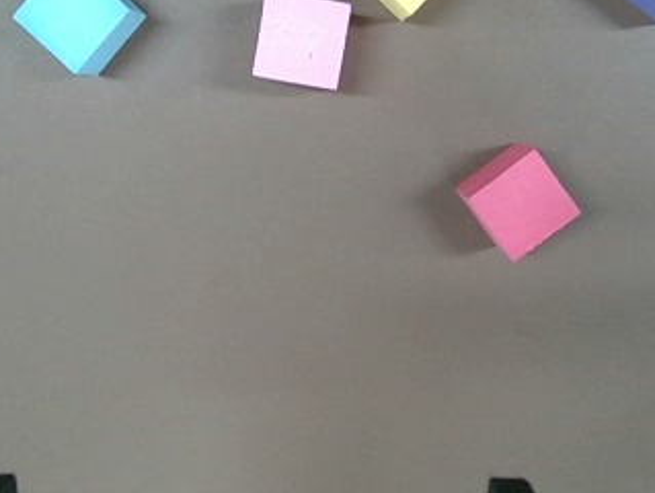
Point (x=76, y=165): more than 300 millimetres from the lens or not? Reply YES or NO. YES
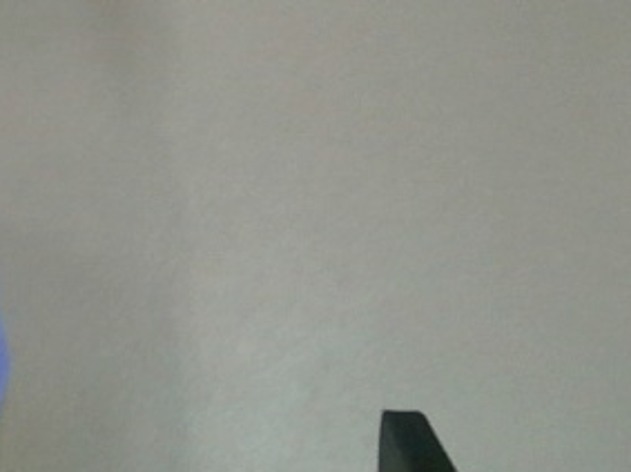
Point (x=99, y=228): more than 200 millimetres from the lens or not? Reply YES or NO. YES
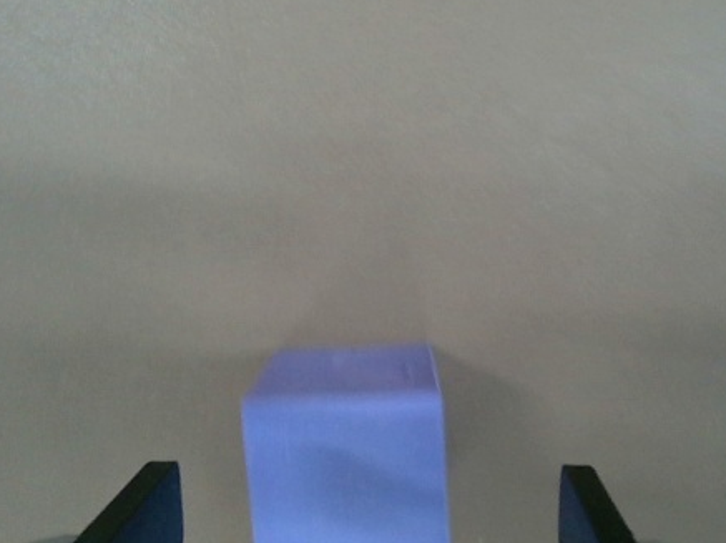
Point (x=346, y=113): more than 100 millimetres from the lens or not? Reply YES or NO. YES
